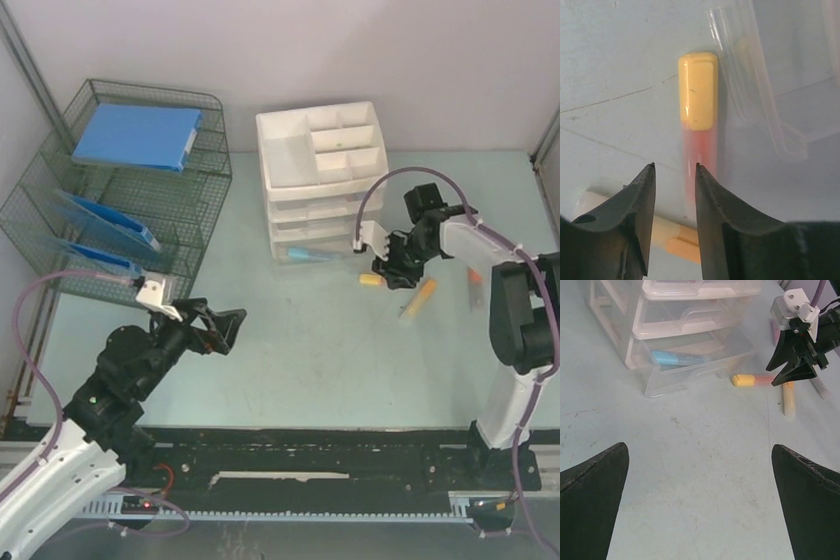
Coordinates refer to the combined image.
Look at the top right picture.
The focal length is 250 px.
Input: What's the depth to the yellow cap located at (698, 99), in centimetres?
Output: 15.4 centimetres
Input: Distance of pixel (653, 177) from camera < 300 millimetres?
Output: Yes
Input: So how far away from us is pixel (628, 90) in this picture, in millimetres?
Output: 158 millimetres
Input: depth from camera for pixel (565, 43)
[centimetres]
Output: 14.2 centimetres
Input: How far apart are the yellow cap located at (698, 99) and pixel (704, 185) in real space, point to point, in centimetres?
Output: 6.4 centimetres
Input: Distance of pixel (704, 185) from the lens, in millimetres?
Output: 107 millimetres
